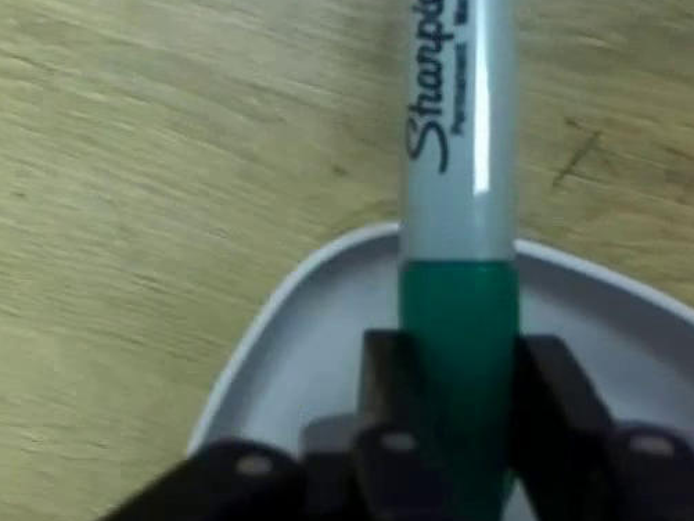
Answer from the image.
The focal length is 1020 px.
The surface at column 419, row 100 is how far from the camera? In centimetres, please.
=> 17.2 cm.
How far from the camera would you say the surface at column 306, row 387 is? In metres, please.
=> 0.341 m.
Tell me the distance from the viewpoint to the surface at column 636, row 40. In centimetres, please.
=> 32.4 cm.
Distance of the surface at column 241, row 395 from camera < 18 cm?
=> No.
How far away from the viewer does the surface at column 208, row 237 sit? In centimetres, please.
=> 33.8 cm.
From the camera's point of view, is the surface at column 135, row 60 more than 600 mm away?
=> No.
